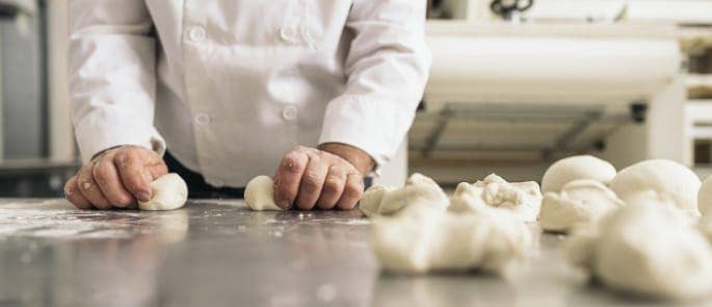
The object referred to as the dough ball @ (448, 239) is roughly 11.7 centimeters long.
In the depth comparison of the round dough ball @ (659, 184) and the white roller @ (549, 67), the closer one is the round dough ball.
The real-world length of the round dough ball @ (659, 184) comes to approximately 8.5 centimeters.
